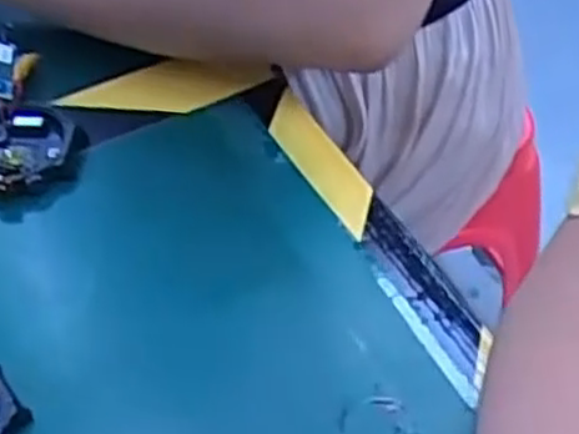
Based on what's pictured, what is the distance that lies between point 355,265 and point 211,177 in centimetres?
7.8

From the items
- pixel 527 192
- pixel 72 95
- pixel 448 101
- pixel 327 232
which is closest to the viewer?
pixel 327 232

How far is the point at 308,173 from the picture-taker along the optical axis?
389 mm

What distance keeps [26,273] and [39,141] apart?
6.3 centimetres

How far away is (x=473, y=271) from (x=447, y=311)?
2.932 ft

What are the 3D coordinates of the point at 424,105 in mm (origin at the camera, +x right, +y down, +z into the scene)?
(91, -75, 613)

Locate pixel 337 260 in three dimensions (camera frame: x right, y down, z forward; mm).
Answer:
(19, 17, 367)

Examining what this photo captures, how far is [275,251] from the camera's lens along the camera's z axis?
1.229ft

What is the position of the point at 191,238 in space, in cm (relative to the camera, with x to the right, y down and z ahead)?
(-4.2, 0.9, 38.3)

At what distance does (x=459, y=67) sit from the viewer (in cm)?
62.0

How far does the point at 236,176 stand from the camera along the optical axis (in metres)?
0.394

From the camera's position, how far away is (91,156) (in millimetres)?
402

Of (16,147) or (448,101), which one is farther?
(448,101)

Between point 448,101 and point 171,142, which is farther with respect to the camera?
point 448,101

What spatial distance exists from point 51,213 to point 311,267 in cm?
11.4

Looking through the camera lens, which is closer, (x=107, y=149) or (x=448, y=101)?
(x=107, y=149)

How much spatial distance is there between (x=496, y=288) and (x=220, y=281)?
924 millimetres

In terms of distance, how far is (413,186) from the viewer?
0.647m

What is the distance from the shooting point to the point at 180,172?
0.398 metres

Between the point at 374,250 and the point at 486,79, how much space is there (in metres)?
0.323

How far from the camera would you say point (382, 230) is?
36.8 cm

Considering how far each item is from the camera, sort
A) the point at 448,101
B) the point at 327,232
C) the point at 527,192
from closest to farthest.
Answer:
the point at 327,232, the point at 448,101, the point at 527,192

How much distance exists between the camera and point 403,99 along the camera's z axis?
1.935 ft
